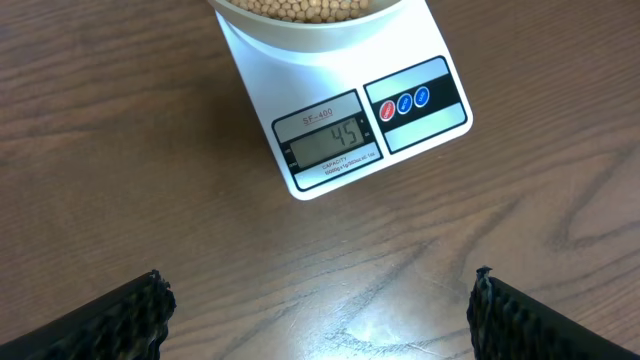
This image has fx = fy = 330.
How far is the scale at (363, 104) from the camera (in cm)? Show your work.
True size ≈ 14.9 cm
Edges: (256, 110), (440, 34)
Size in the image = √((440 − 256)² + (110 − 34)²) = 199 px
Distance from the camera = focal length × true size / size in the image = 330 × 14.9 / 199 = 24.7 cm
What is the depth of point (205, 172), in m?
0.24
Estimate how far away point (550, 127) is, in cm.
26.4
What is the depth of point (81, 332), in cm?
6.5
